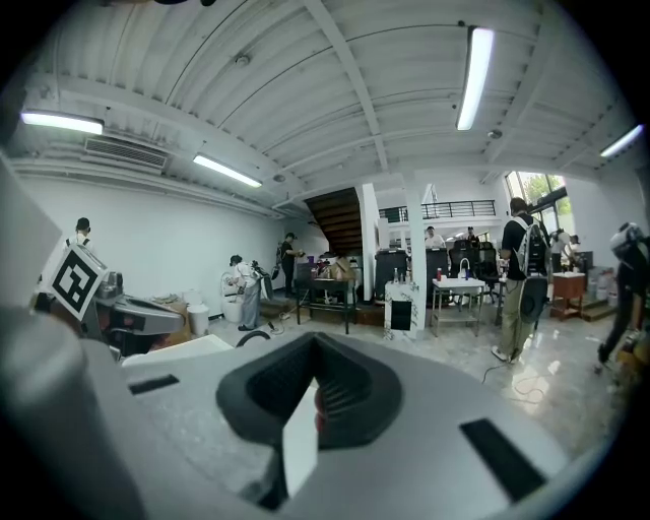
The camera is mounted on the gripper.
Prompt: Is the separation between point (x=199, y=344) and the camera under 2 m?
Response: Yep.

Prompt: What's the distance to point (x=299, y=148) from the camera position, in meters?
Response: 2.05 m.

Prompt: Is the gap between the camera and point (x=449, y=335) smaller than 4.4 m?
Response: Yep.

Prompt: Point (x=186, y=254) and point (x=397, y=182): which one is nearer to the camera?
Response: Point (x=186, y=254).

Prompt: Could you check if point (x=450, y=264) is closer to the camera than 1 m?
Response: Nope.

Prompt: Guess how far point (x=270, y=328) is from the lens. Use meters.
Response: 2.57 m.

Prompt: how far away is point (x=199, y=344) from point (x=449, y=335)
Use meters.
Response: 3.03 m.

